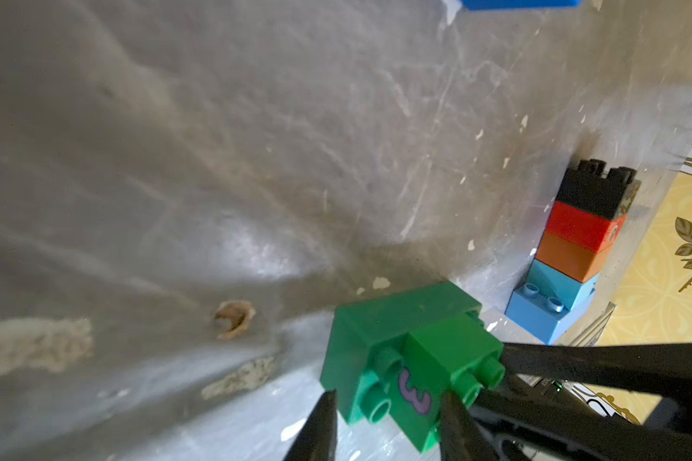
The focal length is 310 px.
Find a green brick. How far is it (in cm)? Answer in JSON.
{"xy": [416, 333], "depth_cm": 10.5}
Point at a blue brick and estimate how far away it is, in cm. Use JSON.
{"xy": [556, 285], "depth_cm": 19.9}
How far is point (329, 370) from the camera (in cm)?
10.9
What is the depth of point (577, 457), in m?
0.10
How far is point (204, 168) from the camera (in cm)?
6.3
